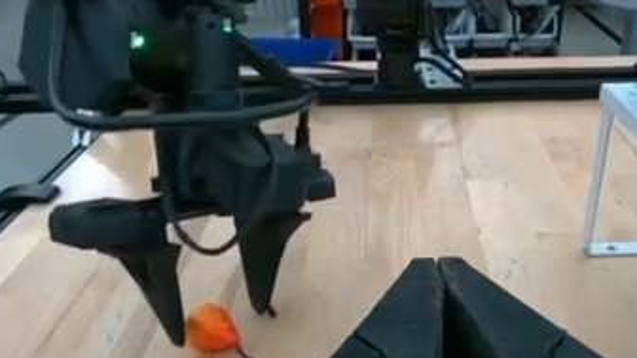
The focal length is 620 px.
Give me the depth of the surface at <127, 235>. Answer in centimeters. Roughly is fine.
Roughly 34 cm
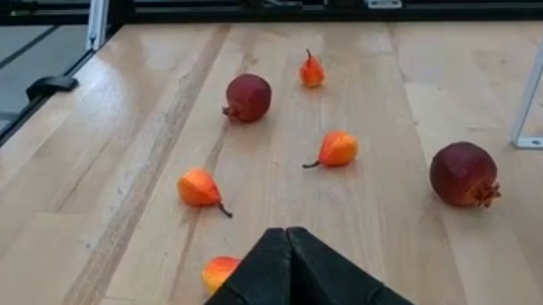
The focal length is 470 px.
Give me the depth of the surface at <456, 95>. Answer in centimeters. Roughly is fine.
Roughly 53 cm
